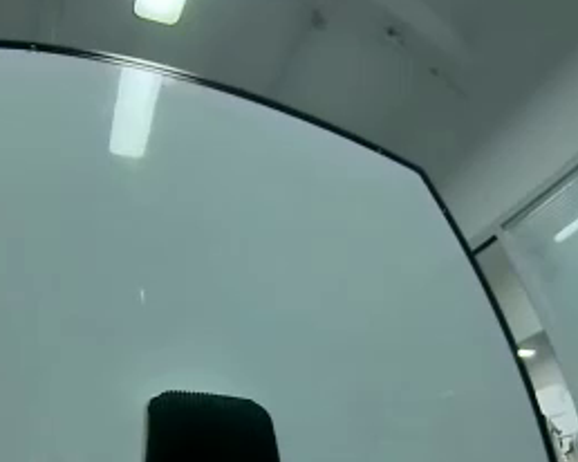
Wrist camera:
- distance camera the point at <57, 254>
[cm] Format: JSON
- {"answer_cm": 15.6}
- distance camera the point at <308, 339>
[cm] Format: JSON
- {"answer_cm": 20.1}
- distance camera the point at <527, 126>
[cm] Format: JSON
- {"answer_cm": 194.8}
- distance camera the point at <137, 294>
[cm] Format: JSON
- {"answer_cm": 16.4}
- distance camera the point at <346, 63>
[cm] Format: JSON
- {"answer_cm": 244.1}
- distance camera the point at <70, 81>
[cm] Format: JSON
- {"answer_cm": 27.9}
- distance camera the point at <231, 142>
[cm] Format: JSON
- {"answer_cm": 32.2}
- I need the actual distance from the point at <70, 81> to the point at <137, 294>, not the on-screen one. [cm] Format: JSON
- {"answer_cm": 24.0}
